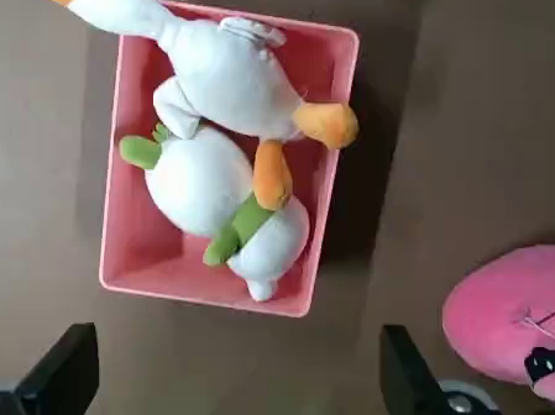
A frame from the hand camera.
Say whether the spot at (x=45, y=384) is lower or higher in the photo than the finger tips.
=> Lower.
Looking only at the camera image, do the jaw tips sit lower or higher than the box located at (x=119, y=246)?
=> Lower.
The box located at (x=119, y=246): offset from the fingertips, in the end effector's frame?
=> Left 17cm; down 9cm; forward 40cm.
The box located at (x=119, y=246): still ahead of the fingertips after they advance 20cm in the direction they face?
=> Yes.
